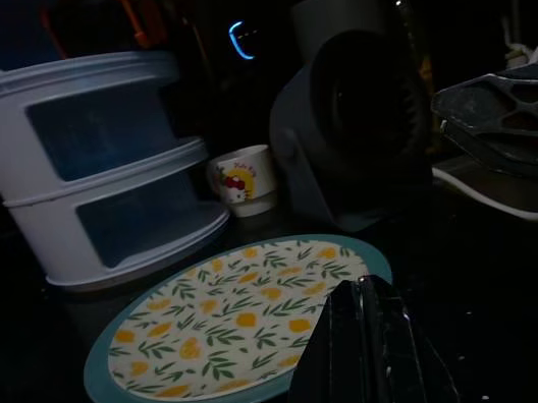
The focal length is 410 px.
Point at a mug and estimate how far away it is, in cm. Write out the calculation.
Pixel: (240, 175)
Edge pixels: (213, 190), (273, 175)
Apparent size = √((273 − 213)² + (190 − 175)²) = 62 px
Physical size ≈ 8.6 cm
Distance = focal length × physical size / apparent size = 410 × 8.6 / 62 = 56.9 cm
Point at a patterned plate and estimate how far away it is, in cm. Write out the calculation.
Pixel: (227, 326)
Edge pixels: (111, 373), (366, 266)
Apparent size = √((366 − 111)² + (373 − 266)²) = 277 px
Physical size ≈ 18.6 cm
Distance = focal length × physical size / apparent size = 410 × 18.6 / 277 = 27.5 cm
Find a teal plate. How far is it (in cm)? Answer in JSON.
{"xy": [105, 392], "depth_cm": 24.0}
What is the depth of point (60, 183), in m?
0.40
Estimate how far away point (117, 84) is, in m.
0.41
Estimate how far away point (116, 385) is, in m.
0.25
